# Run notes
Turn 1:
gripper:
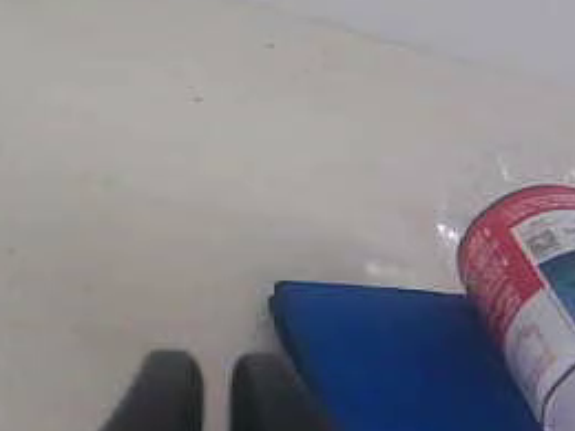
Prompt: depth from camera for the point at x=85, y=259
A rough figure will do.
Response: Around 17 inches.

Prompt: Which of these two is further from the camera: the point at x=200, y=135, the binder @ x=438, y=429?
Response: The point at x=200, y=135 is the more distant one.

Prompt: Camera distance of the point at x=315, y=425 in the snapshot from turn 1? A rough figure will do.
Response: About 4 inches from the camera.

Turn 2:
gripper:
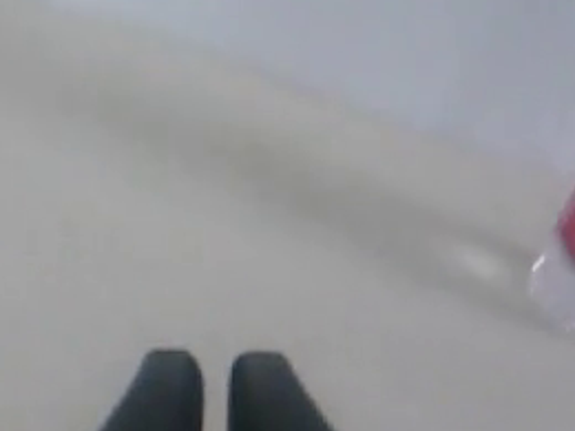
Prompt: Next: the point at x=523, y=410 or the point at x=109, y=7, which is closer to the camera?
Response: The point at x=523, y=410 is in front.

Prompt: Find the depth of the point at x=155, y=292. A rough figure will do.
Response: It's about 20 inches away.

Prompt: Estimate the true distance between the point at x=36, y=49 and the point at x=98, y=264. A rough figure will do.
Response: About 8 inches apart.

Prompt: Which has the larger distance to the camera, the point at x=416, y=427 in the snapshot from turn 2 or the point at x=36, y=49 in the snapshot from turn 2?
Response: The point at x=36, y=49 in the snapshot from turn 2 sits farther back.

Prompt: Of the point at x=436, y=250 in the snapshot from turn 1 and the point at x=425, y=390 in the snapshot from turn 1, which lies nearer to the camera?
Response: The point at x=425, y=390 in the snapshot from turn 1 sits closer.

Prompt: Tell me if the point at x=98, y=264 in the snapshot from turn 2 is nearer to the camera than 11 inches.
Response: No

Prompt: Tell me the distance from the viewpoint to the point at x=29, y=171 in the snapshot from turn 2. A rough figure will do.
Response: 22 inches or so.

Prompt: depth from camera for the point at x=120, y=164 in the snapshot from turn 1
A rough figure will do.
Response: Its depth is about 20 inches.

